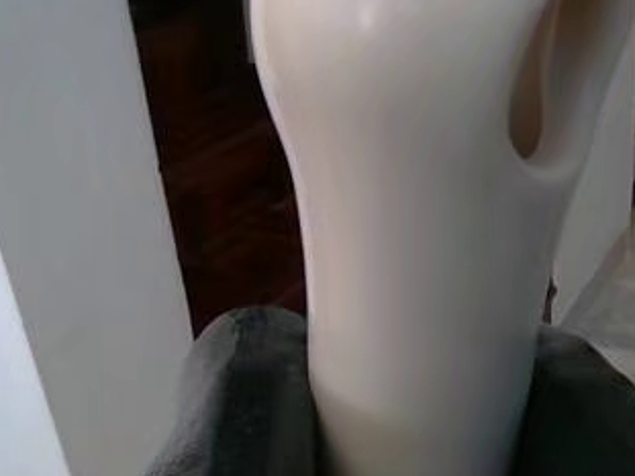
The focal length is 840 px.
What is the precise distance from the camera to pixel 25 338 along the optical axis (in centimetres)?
56.0

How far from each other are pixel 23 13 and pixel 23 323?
198 mm

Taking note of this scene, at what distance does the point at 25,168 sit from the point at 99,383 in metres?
0.167

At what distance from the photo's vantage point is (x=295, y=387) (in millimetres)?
70

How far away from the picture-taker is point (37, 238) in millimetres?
557

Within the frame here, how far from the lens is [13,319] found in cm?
56.1

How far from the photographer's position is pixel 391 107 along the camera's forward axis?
0.058 metres

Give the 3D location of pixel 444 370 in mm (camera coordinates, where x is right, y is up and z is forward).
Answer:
(10, -11, 66)

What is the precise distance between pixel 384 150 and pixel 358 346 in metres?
0.017

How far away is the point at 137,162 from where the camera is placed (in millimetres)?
616

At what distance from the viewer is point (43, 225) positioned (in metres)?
0.559

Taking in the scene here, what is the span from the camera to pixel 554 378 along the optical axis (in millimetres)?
73

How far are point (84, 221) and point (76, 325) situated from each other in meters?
0.073

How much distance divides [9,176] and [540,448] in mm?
518

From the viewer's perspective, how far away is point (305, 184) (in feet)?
0.214

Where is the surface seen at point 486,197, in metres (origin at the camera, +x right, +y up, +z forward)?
(0.012, 0.003, 0.060)

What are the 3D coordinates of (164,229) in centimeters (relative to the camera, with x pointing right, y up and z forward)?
(-11.7, 0.6, 64.6)
